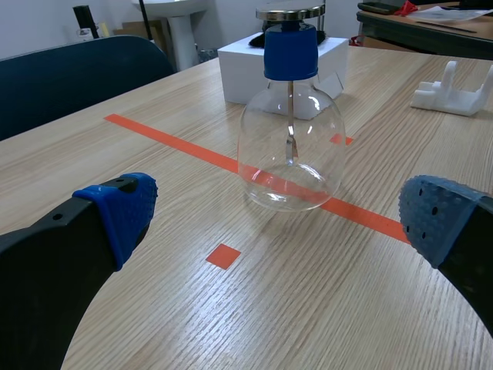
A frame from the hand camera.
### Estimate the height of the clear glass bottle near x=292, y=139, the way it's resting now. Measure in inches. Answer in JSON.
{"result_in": 4.2}

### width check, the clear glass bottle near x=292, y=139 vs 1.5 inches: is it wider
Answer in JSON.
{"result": true}

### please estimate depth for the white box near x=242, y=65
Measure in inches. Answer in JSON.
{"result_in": 16.8}

